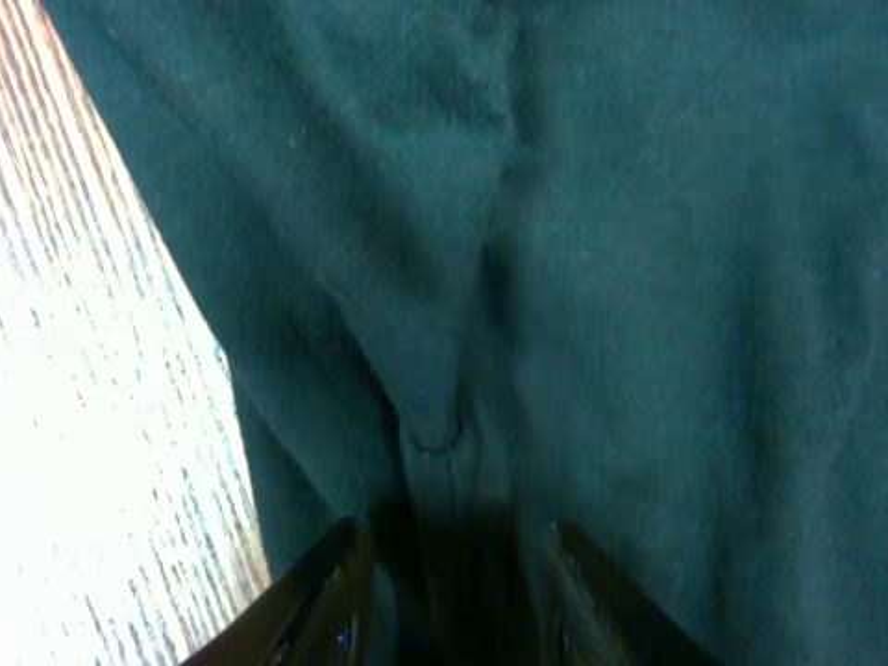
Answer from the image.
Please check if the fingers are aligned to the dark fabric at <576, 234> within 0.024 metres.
no
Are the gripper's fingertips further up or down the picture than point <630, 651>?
up
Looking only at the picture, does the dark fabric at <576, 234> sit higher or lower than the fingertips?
higher
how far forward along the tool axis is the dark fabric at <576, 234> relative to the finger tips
4.6 centimetres
